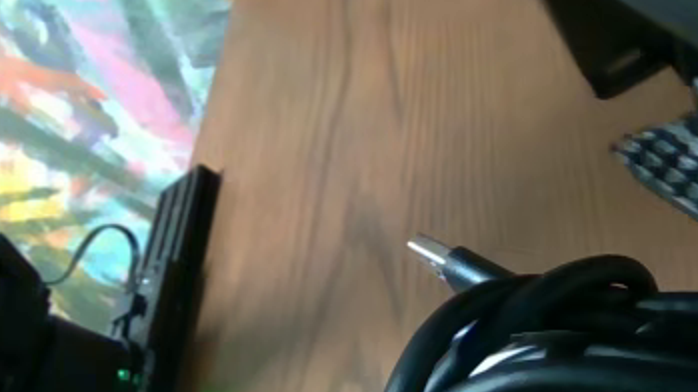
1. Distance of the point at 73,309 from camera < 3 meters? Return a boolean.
True
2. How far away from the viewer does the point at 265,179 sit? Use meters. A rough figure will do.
Approx. 0.51 meters
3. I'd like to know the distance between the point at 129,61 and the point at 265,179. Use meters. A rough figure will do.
Approx. 0.56 meters
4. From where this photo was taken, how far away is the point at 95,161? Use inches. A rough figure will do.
Approx. 45 inches
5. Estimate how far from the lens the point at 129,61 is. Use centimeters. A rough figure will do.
Approx. 97 centimeters
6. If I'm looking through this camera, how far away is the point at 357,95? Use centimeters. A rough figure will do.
Approx. 48 centimeters
